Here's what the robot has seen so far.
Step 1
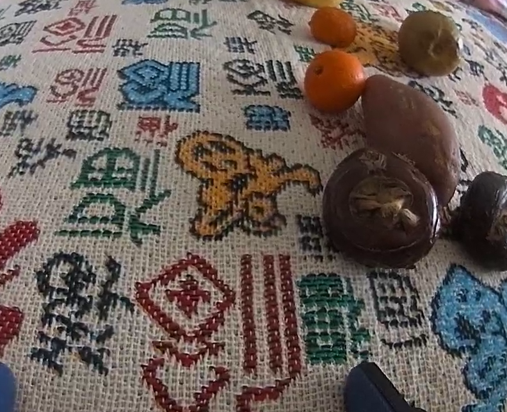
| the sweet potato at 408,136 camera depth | 14 cm |
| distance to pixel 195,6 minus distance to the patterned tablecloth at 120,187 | 13 cm |
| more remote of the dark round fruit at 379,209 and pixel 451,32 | Pixel 451,32 |
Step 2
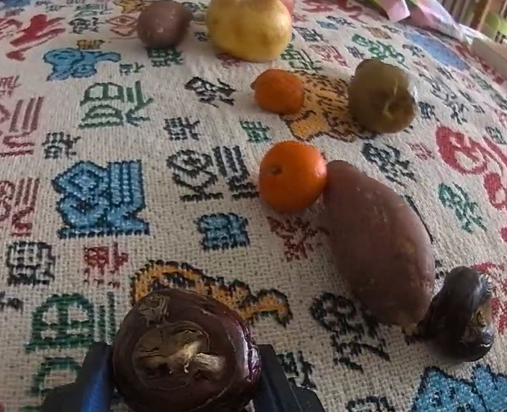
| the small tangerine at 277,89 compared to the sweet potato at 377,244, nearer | The sweet potato |
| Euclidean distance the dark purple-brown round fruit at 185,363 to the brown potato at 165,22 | 25 cm |
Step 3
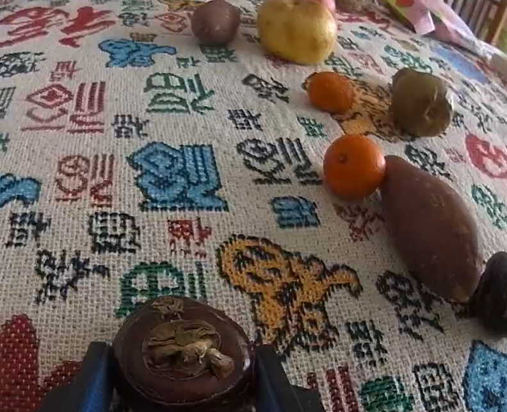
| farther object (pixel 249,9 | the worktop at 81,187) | Pixel 249,9 |
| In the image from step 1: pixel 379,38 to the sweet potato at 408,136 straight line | 18 cm |
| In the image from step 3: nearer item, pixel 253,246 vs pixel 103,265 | Pixel 103,265 |
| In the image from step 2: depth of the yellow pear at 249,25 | 26 cm |
